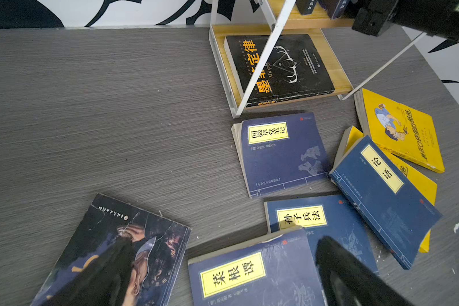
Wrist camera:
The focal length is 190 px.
Cropping slivers off the image's lower edge, which object is lost sooner, the navy book at pixel (393, 206) or the dark blue portrait book at pixel (282, 156)?
The navy book.

If a plate must go to the left of both the navy book at pixel (393, 206) and the dark blue portrait book at pixel (282, 156) in the image, which one must it go beside, the dark blue portrait book at pixel (282, 156) or the navy book at pixel (393, 206)?
The dark blue portrait book.

In the camera image, is it false that the dark blue portrait book at pixel (282, 156) isn't on the navy book at pixel (393, 206)'s left?
Yes.

